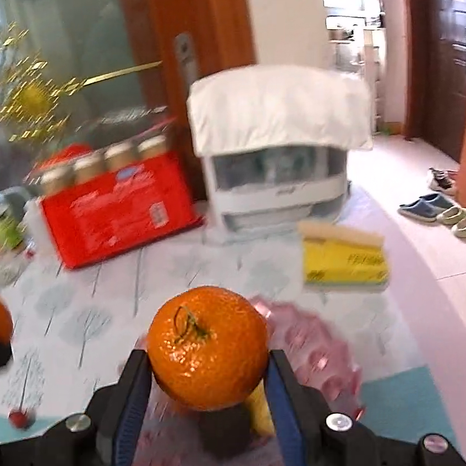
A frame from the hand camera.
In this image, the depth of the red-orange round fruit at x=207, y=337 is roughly 0.10m.
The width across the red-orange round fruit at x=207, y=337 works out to 0.04m.
